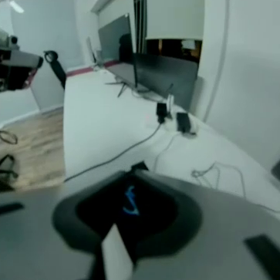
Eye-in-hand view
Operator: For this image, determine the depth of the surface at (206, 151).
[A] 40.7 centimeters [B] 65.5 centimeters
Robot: [A] 40.7 centimeters
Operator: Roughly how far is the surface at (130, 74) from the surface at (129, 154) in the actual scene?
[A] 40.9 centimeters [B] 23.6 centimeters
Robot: [A] 40.9 centimeters
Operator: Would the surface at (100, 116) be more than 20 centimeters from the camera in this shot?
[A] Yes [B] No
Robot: [A] Yes
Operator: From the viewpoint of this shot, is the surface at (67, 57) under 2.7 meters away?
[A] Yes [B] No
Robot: [A] Yes
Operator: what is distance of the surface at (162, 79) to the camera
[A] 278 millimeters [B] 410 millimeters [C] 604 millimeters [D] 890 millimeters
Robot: [C] 604 millimeters
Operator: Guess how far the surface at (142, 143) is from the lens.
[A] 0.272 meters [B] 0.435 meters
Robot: [B] 0.435 meters
